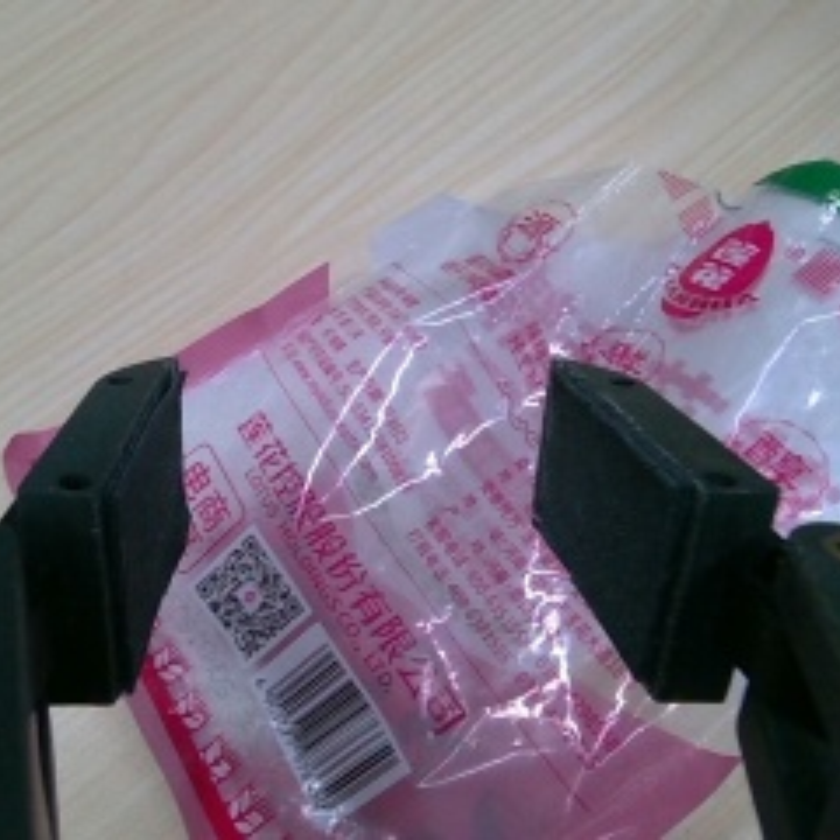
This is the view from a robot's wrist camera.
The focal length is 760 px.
Q1. What does the barcode at <344, 754> measure lengthwise?
A1. 33 millimetres.

Q2. How far away from the viewer does the barcode at <344, 754> sit?
A2. I'd say 158 millimetres.

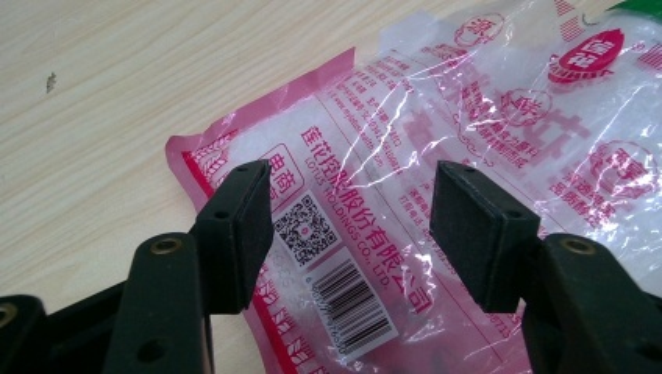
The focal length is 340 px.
Q3. How far away from the viewer does the barcode at <359, 326> sit?
A3. I'd say 121 millimetres.

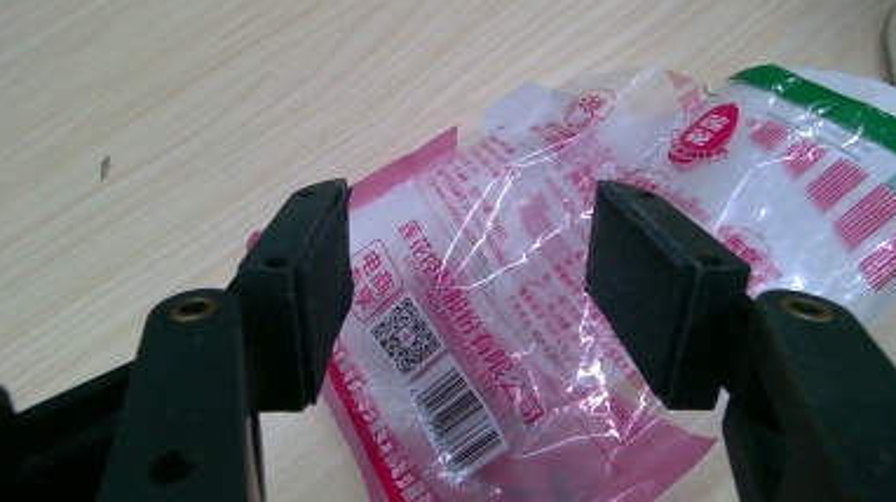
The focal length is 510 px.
Q4. How far away from the viewer does the barcode at <460, 428> sit?
A4. I'd say 169 millimetres.

